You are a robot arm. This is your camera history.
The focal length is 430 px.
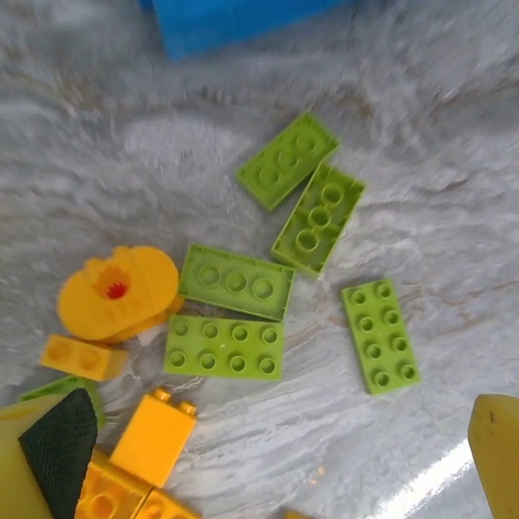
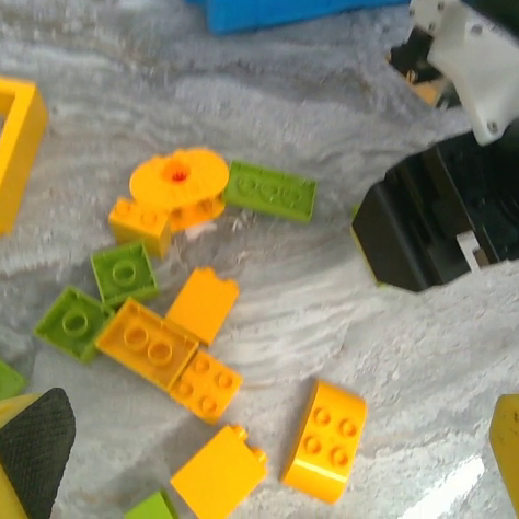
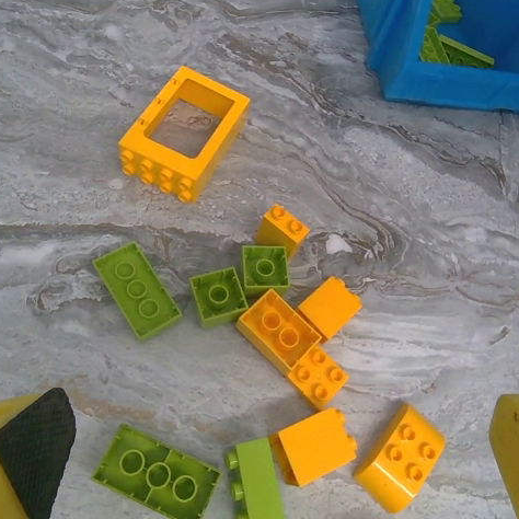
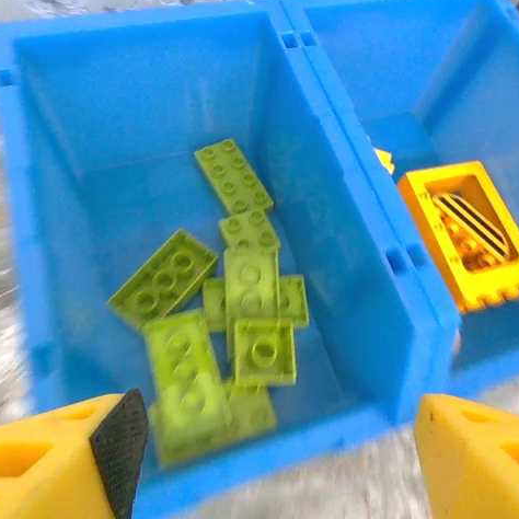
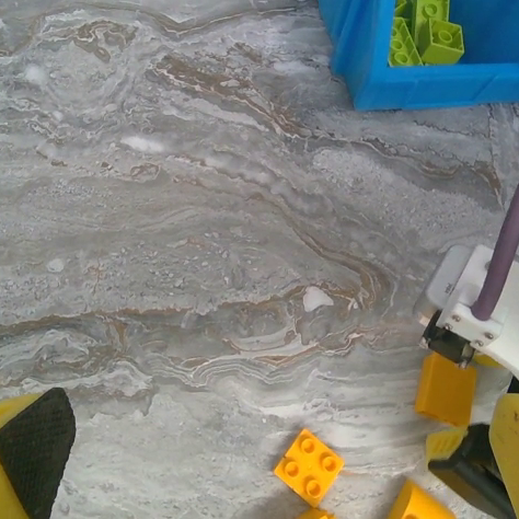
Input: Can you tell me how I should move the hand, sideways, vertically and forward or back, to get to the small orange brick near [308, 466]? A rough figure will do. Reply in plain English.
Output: The small orange brick near [308, 466] is 0.02 m right, 0.15 m down and 0.11 m forward.
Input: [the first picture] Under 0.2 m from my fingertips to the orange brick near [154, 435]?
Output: yes
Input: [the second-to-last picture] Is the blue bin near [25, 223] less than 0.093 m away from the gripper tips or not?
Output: no
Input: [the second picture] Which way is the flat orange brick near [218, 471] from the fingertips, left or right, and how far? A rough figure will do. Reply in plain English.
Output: About 0.03 m left, I think.
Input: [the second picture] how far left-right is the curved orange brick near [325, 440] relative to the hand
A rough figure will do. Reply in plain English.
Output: Estimate: 0.03 m right.
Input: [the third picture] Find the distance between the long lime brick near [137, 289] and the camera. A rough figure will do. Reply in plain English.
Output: It's 0.29 m away.
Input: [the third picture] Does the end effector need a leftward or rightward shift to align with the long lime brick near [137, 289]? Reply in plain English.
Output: It's left for the long lime brick near [137, 289].
